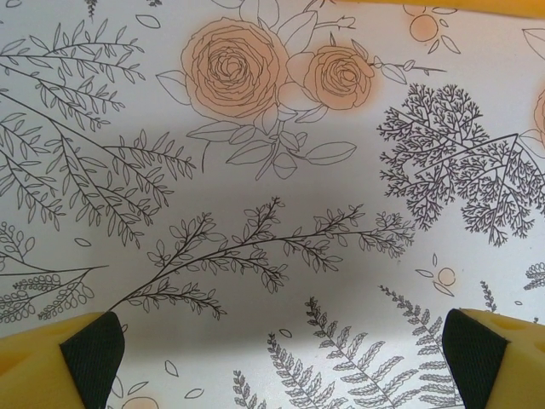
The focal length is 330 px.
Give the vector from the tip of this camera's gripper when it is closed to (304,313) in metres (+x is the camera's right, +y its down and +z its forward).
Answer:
(0.009, 0.007, 0.031)

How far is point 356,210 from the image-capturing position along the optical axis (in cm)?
12.9

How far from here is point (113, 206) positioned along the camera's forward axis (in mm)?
118

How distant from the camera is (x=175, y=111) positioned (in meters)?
0.123

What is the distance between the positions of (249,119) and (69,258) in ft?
0.268

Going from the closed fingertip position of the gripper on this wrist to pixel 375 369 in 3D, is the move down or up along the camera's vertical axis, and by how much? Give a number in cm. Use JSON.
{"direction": "down", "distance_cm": 2.9}

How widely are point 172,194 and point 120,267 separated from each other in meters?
0.032

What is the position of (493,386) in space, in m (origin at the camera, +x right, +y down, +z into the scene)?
(0.049, 0.041, 0.074)

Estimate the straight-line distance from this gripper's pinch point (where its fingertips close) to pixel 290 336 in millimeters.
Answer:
34

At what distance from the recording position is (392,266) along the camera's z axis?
0.130 m

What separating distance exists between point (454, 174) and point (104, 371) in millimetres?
140

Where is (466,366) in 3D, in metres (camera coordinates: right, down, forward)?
(0.049, 0.041, 0.083)

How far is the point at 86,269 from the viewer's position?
4.58 inches

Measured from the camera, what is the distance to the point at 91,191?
0.118 metres

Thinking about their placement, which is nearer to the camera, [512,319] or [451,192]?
[512,319]

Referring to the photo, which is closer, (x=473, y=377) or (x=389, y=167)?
(x=473, y=377)

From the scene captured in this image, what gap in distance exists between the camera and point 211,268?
0.399 feet

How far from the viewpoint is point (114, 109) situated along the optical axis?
120mm

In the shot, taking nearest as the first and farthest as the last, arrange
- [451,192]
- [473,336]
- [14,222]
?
[473,336], [14,222], [451,192]

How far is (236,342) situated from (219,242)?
0.123 feet

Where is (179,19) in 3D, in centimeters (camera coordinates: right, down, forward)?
(-3.6, -7.0, 12.4)

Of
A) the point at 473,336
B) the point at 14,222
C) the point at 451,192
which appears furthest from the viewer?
the point at 451,192

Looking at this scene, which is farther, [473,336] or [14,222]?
[14,222]

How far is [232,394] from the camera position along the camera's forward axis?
12.0 cm

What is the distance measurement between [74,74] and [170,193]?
55 millimetres

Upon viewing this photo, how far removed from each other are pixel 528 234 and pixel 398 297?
0.063 m

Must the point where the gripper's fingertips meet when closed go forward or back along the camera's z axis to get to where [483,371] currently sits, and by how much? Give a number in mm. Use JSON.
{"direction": "back", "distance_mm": 17}
